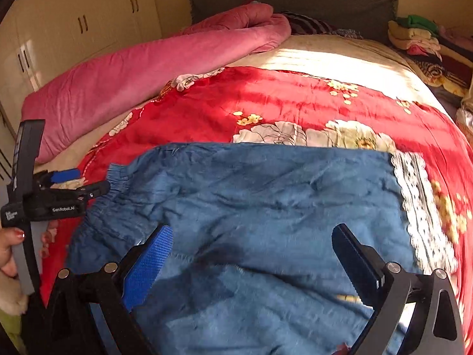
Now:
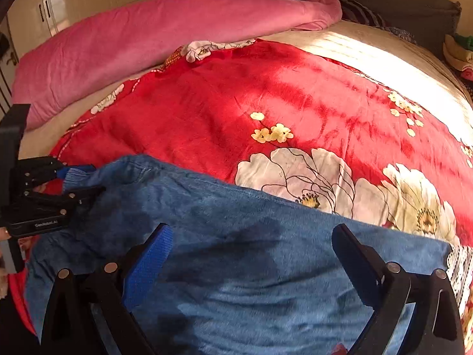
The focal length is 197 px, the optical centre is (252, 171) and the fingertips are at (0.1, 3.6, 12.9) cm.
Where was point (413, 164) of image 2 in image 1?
[349, 118]
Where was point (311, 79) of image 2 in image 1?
[269, 86]
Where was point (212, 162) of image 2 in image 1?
[216, 138]
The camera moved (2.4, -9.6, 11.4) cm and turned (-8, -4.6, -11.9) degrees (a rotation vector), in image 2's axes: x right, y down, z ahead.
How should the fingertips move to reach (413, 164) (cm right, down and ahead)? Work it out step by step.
Match in image 1: (349, 118)
Lens distortion: too large to triangulate
Estimated depth ≈ 19.7 cm
Right of the camera ≈ 21.3 cm
Down from the camera ≈ -0.9 cm
From the fingertips = (right, down, depth) − fingertips = (21.3, -0.9, 19.7) − (0.1, 3.6, 12.9) = (21.2, -4.5, 6.8) cm
Is that point where the fingertips would close? no
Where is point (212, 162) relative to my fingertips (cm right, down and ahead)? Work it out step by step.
Match in image 1: (216, 138)
Lens distortion: small
Corrected for the turn = (216, 138) rotated by (8, 4.6, 11.9) degrees = (242, 104)
Shift in y = 104 − 162 = -58 px
Pixels from centre = 104 − 171 = -67 px
Depth = (focal length × move down − pixels from centre × move ahead) ÷ shift = (197 × (-9.6) − (-67) × 11.4) ÷ (-58) = (-1891.2 − (-763.8)) ÷ (-58) = -1127.4 ÷ (-58) = 19.4 cm
Right of the camera = (x − centre x) × depth ÷ focal length = (212 − 252) × 19.4 ÷ 197 = -3.9 cm
Down from the camera = (y − centre y) × depth ÷ focal length = (162 − 171) × 19.4 ÷ 197 = -0.9 cm
From the fingertips = (right, down, depth) − fingertips = (-3.9, -0.9, 19.4) − (0.1, 3.6, 12.9) = (-4.0, -4.5, 6.5) cm
Is that point where the fingertips would close? no
